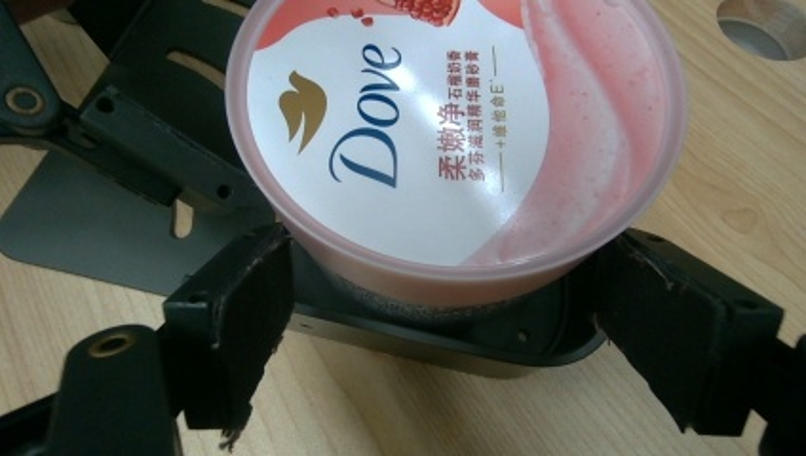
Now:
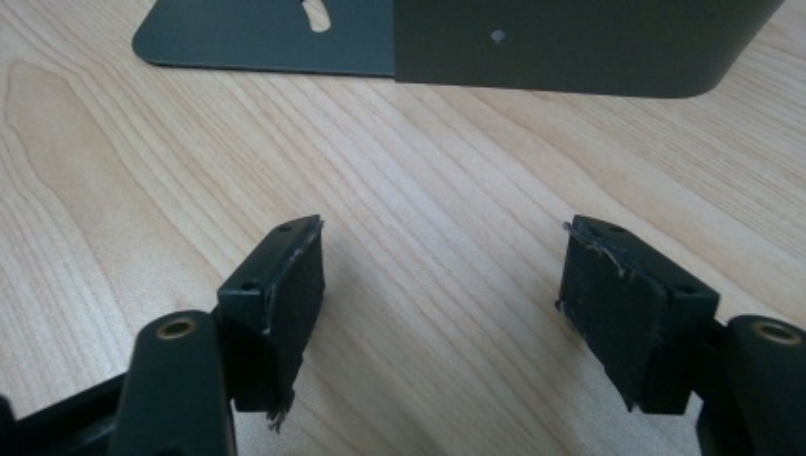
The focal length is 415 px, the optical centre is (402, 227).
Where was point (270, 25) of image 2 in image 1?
[143, 218]
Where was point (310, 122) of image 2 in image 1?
hidden
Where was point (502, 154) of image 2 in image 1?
[312, 425]
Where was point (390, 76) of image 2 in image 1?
hidden
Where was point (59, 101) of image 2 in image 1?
out of view
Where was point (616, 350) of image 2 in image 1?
on the gripper
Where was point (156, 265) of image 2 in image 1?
out of view
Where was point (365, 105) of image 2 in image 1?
hidden
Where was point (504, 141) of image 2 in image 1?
[319, 408]
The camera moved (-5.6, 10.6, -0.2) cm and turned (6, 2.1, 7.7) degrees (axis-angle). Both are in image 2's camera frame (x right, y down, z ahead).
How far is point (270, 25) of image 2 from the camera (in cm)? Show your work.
Match in image 1: (143, 218)
Lens distortion: small
With the camera's turn undone = (143, 218) rotated by (-6, -2.1, -7.7) degrees = (123, 299)
Shift in y = 299 - 25 = 274 px
Pixels from centre = 299 - 227 = 72 px
Depth = (focal length * move down - pixels from centre * move ahead) / shift = (415 * 10.6 - 72 * (-0.2)) / 274 = (4399 - (-14.4)) / 274 = 4413.4 / 274 = 16.1 cm
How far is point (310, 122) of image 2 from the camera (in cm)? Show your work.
Match in image 1: hidden, so can't triangulate
Depth ≈ 13.7 cm
